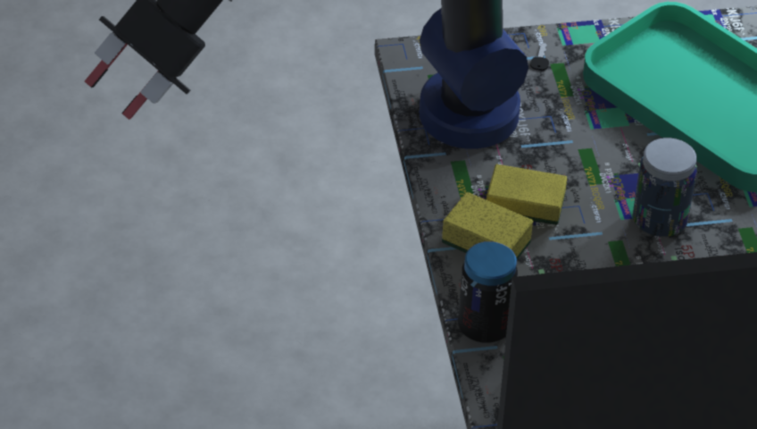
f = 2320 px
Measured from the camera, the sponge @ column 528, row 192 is 288 cm away.
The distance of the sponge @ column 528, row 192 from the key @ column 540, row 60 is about 28 cm.
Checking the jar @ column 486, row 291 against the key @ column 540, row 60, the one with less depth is the jar.
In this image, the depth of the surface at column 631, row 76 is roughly 308 cm.
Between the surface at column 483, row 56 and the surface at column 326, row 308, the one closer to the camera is the surface at column 483, row 56.
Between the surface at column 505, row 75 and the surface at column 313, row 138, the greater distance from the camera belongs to the surface at column 313, row 138.
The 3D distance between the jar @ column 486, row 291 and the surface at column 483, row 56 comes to 35 cm.
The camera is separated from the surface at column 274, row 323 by 367 cm.
